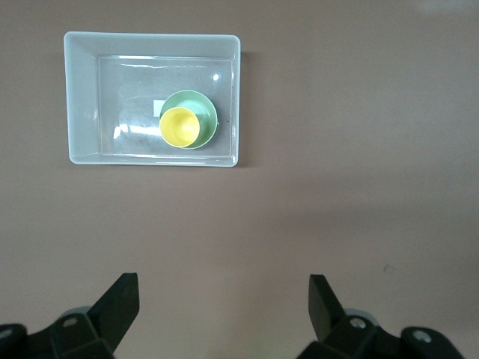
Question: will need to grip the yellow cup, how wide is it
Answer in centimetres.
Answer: 7.5cm

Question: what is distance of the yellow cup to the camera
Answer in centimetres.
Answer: 56.5cm

